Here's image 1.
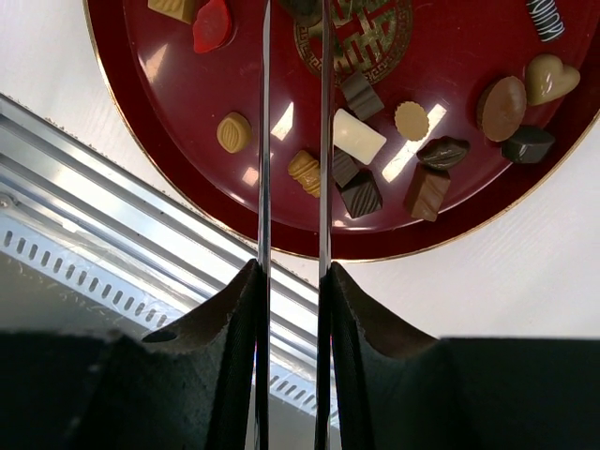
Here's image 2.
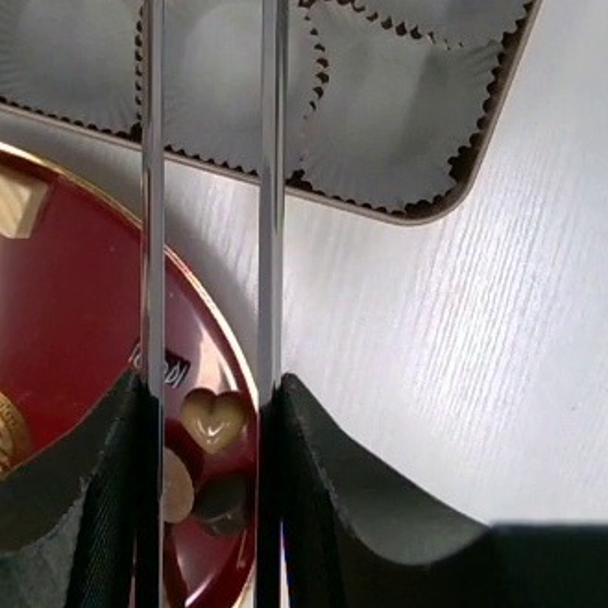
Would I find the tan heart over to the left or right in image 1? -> right
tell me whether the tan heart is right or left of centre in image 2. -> left
